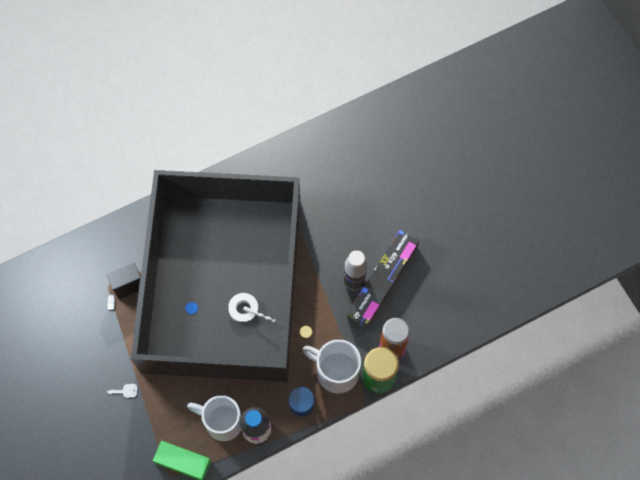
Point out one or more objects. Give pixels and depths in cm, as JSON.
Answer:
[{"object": "bottle", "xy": [355, 271], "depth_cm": 216.5}, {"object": "mug", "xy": [336, 365], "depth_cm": 220.8}]

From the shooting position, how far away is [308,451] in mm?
2986

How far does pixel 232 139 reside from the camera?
3317 millimetres

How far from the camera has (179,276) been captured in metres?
2.276

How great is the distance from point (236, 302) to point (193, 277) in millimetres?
113

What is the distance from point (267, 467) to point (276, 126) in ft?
3.397

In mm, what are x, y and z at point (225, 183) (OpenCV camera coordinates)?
(-196, -117, 2255)

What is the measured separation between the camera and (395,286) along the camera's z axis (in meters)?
2.273

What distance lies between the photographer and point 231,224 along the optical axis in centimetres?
231.7

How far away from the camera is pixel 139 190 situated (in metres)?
3.258

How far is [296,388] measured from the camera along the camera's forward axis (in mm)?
2145

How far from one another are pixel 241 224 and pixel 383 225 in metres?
0.303

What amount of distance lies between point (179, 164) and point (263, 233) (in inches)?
41.22

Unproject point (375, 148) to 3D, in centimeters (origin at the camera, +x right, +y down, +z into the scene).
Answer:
(12.2, -20.1, 238.4)

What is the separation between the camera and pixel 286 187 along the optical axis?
2255 mm

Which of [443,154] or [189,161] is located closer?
[443,154]
